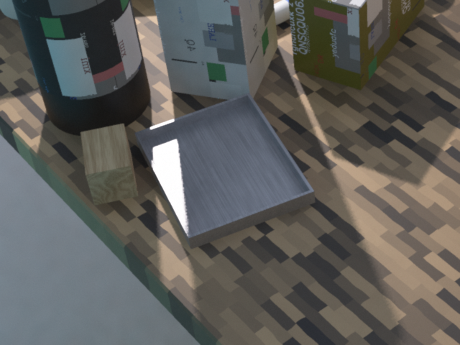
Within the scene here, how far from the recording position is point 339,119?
842 mm

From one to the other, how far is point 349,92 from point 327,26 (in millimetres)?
60

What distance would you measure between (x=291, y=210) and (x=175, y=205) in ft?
0.278

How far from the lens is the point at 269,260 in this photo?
74.8 cm

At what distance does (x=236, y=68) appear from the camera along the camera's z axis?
844mm

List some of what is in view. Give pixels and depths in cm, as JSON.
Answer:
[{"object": "block", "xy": [108, 164], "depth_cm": 78.7}]

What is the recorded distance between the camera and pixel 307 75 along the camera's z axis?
2.898 feet

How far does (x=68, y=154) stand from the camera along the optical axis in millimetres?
847

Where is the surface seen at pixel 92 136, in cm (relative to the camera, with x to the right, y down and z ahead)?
(-10.5, -2.7, 81.0)

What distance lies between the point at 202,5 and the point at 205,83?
0.261 ft

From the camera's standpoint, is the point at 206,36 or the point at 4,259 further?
the point at 4,259

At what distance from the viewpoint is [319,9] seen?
0.827 meters

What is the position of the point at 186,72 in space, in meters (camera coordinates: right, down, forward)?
(-0.035, -0.082, 0.865)

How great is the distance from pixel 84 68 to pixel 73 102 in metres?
0.037

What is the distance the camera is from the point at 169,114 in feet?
2.848

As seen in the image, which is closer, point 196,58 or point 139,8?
point 196,58

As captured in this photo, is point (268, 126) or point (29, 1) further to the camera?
point (268, 126)

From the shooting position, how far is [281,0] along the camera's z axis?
96.1cm
